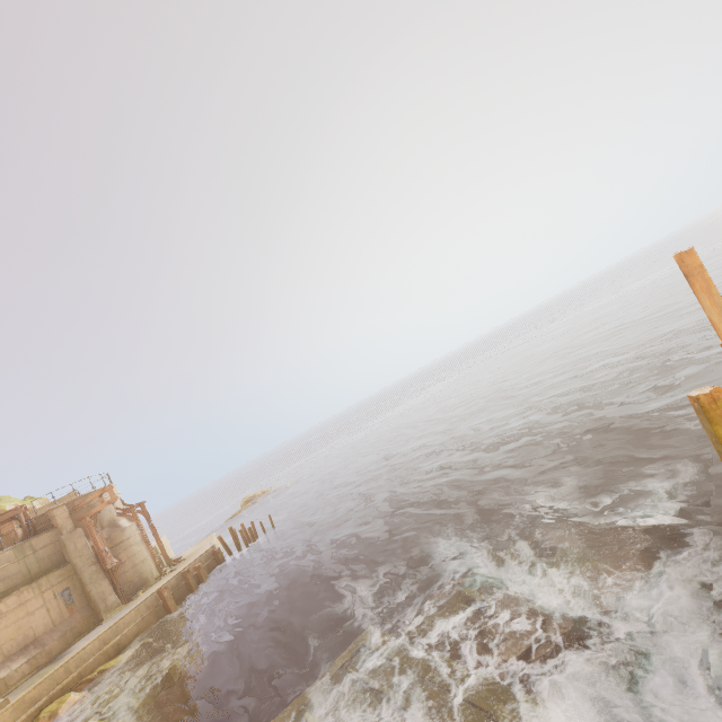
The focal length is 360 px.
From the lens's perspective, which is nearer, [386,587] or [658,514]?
[658,514]

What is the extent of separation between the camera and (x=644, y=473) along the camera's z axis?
11.7 m

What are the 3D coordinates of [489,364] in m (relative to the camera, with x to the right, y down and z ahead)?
(26.42, 0.81, 74.50)

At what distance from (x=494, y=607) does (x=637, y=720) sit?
3.35m

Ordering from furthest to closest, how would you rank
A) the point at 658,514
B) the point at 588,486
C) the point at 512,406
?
the point at 512,406
the point at 588,486
the point at 658,514

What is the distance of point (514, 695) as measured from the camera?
20.4ft

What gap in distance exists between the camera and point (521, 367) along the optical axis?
47875mm

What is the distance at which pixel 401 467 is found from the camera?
29.5 metres

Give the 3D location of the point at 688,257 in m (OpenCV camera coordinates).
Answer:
(6.10, -1.92, 6.72)

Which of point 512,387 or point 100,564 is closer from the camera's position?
point 100,564

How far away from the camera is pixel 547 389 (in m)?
28.9

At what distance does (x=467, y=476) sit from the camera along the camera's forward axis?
1969 centimetres

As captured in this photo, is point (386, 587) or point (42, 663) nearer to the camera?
point (386, 587)

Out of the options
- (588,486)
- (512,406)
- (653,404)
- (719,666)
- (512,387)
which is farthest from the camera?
(512,387)

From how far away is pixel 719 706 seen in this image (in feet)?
17.5

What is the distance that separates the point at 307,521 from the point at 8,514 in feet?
59.3

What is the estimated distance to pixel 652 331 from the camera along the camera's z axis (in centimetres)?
2947

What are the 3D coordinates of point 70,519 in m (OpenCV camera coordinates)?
(-17.24, 9.41, 21.42)

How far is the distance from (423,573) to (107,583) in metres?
19.6

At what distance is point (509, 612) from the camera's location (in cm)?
828

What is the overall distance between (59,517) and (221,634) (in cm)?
1247

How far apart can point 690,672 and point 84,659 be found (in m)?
23.1

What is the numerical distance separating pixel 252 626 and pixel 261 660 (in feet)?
11.1
